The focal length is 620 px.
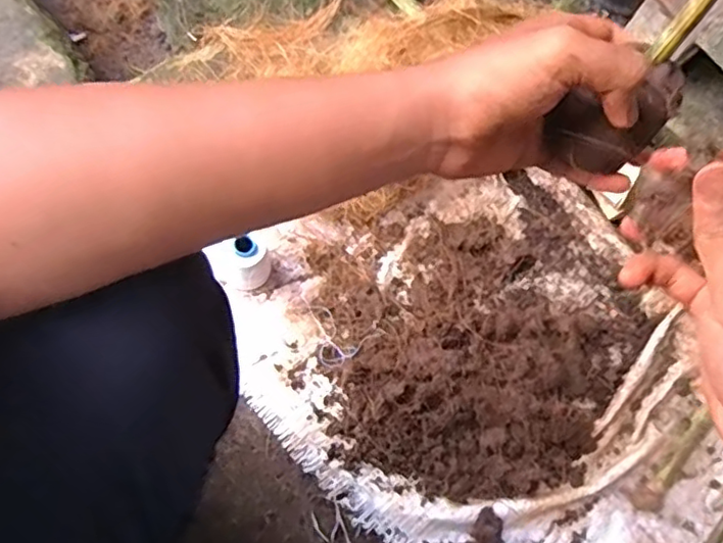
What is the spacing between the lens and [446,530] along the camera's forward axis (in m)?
0.697

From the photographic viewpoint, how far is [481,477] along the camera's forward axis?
697mm

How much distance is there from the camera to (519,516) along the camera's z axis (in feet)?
2.301

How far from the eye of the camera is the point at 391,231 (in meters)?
0.794

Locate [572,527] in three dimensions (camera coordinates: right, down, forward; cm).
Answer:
(24.2, 29.3, 71.2)

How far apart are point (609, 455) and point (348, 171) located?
0.588 metres

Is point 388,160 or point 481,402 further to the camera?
point 481,402

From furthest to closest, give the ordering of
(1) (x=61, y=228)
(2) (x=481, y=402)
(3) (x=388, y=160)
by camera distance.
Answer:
(2) (x=481, y=402) > (3) (x=388, y=160) > (1) (x=61, y=228)

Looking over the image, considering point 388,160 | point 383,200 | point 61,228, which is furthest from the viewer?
point 383,200

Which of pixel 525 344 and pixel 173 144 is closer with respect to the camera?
pixel 173 144

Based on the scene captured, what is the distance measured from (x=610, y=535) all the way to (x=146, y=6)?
1.034 meters

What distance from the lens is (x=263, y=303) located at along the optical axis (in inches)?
30.00

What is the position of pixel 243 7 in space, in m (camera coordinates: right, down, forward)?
(-0.167, -0.373, 0.878)

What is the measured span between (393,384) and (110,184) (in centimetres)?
51.0

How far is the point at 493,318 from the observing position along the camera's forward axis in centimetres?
75.1

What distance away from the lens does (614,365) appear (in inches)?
29.96

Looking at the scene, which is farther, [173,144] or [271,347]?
[271,347]

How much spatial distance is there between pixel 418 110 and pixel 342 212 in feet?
1.619

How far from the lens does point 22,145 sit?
0.820 feet

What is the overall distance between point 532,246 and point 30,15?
762 mm

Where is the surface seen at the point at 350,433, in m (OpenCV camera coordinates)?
(-0.012, 0.188, 0.720)

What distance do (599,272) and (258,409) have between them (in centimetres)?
46.4

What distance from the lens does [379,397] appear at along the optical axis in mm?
719
